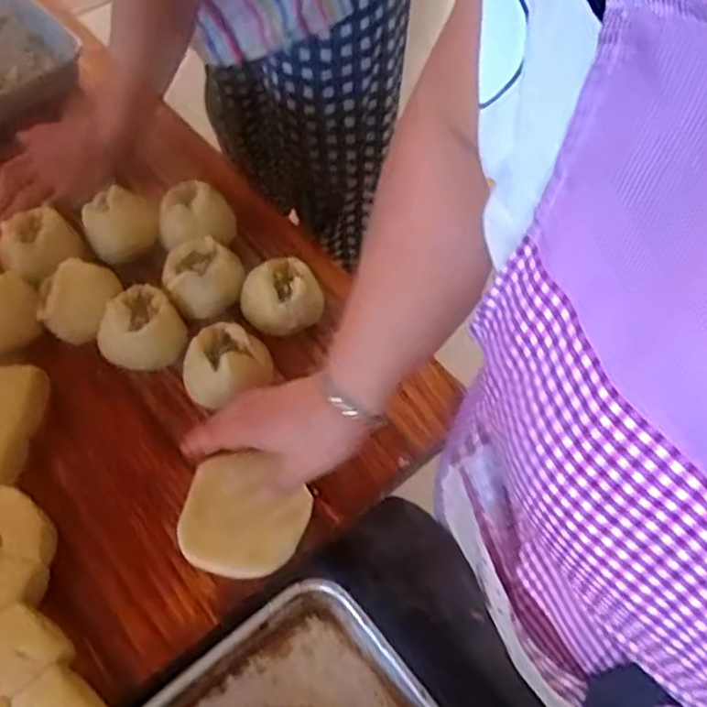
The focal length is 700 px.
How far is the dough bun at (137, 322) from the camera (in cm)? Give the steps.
Edges: (97, 332), (188, 332)
Actual size: about 8.4 cm
Apparent size = 188 - 97 = 91 px
Depth = focal length * actual size / apparent size = 700 * 8.4 / 91 = 64.6 cm
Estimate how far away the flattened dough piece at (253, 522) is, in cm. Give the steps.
Edges: (179, 515), (311, 515)
Actual size: about 10.6 cm
Apparent size = 311 - 179 = 132 px
Depth = focal length * actual size / apparent size = 700 * 10.6 / 132 = 56.2 cm
